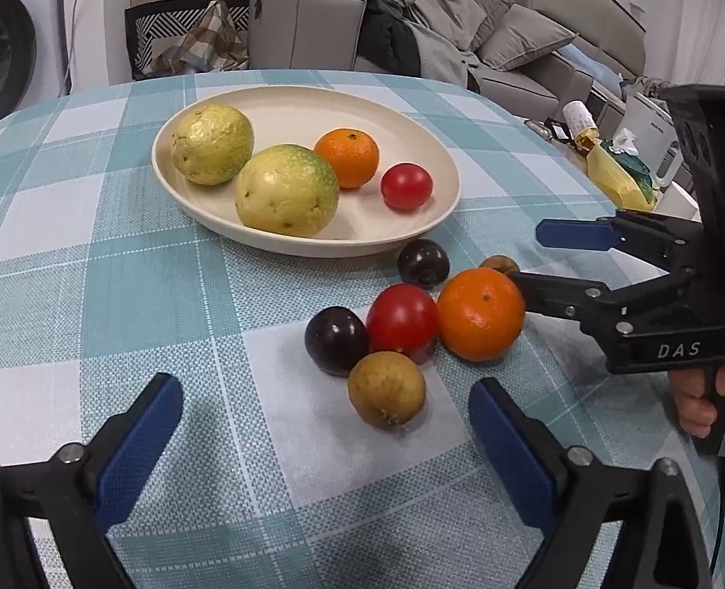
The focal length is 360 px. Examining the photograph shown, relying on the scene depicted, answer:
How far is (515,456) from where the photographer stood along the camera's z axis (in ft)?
0.260

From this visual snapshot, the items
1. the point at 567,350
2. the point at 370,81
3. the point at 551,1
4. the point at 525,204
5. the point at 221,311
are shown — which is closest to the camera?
the point at 221,311

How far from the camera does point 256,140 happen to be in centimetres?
23.8

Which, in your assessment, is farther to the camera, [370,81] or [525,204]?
[370,81]

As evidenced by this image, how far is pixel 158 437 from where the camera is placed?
86 millimetres

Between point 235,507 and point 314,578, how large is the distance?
37 mm

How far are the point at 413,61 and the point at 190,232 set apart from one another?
943mm

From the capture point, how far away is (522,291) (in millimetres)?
162

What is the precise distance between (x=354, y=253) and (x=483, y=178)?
181mm

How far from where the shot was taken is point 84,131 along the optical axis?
0.219 m

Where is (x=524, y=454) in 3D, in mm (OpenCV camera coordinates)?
(40, 38, 75)

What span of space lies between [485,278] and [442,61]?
1.002m

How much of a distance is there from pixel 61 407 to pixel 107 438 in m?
0.070

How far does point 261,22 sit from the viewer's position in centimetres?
93.6

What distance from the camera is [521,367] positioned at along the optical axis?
0.170 m

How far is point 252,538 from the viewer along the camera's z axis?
0.322ft

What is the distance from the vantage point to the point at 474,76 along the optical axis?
98.4 cm

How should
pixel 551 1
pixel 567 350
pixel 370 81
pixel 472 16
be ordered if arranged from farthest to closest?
1. pixel 551 1
2. pixel 472 16
3. pixel 370 81
4. pixel 567 350

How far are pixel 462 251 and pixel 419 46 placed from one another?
3.024 feet

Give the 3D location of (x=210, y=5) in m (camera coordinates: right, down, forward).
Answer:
(-0.562, -1.130, 0.989)

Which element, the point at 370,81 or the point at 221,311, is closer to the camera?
the point at 221,311

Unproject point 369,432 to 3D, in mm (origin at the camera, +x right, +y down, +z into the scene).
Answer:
(4, 53, 134)

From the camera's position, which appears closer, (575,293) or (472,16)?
(575,293)
